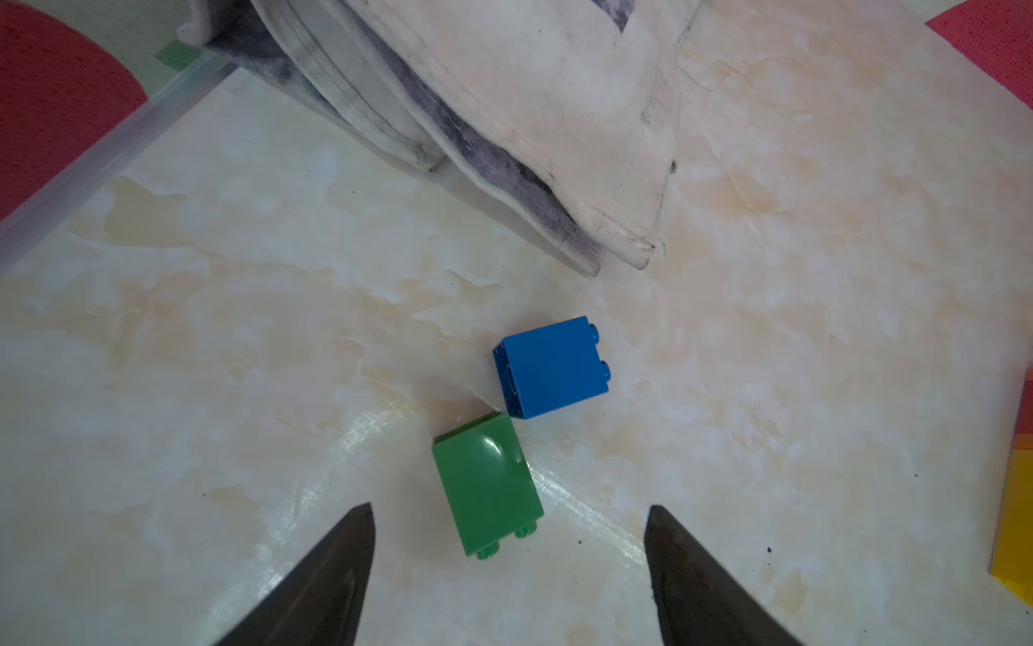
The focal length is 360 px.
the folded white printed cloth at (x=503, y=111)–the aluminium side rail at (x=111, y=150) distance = 7 inches.
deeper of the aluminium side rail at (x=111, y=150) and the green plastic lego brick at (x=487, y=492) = The aluminium side rail.
